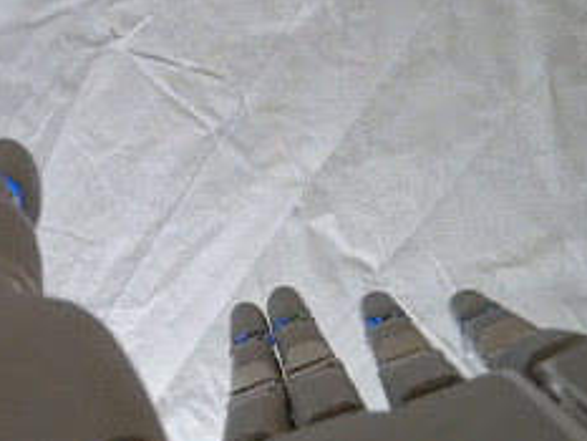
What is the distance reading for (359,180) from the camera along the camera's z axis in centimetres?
60.7

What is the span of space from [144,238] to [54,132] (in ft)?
0.642

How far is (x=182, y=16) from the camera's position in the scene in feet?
2.174

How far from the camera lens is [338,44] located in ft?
2.008

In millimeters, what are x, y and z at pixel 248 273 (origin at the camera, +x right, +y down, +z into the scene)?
(-57, 58, 652)

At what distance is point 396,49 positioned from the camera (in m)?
0.593

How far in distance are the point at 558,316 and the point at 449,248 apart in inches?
4.24

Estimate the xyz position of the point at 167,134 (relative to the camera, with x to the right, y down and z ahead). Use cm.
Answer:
(-15.8, -9.5, 68.0)

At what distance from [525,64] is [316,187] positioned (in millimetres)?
213

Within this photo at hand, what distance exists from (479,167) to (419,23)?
140 mm

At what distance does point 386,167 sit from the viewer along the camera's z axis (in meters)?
0.599

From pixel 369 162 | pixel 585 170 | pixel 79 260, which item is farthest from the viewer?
pixel 79 260

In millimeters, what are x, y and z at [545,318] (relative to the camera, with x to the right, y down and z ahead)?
(226, 87, 559)

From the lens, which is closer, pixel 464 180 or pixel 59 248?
pixel 464 180

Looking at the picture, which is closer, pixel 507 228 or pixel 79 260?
pixel 507 228

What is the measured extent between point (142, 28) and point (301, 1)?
0.197 meters

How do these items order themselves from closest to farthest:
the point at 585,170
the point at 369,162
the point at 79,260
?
the point at 585,170
the point at 369,162
the point at 79,260

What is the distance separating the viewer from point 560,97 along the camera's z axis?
551 mm

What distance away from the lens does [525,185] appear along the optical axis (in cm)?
56.0

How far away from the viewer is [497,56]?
1.856ft

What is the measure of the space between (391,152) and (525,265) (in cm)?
15.8

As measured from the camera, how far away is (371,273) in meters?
0.604
